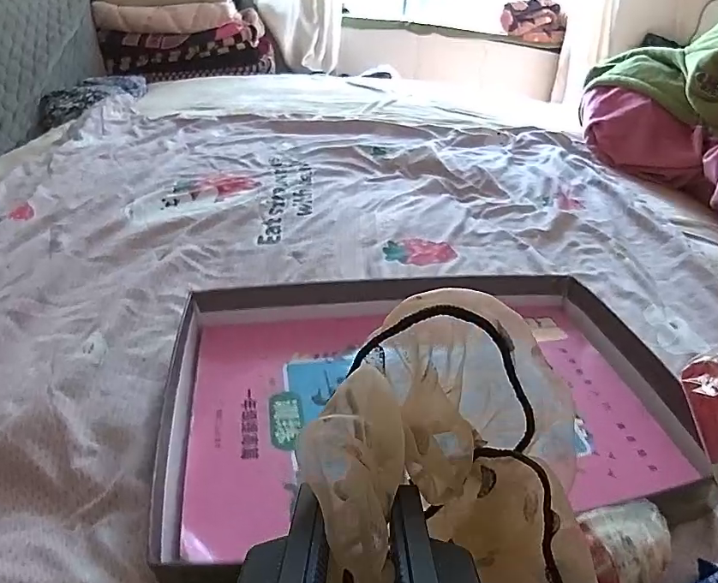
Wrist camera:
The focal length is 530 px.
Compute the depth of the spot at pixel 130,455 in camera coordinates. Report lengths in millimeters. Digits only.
262

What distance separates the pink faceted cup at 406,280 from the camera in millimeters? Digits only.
pink faceted cup not found

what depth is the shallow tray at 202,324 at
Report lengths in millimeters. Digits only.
372

